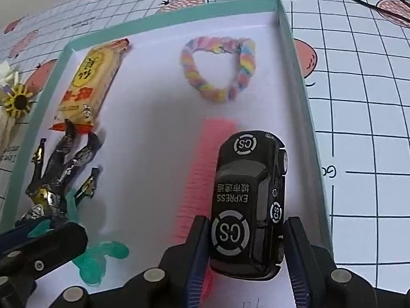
Please work out how wide the black toy car seen at (247, 208) is. [cm] Just the number. 3.2
How far away does the black toy car seen at (247, 208) sit from the point where this was shot in cm? Just the number. 11.2
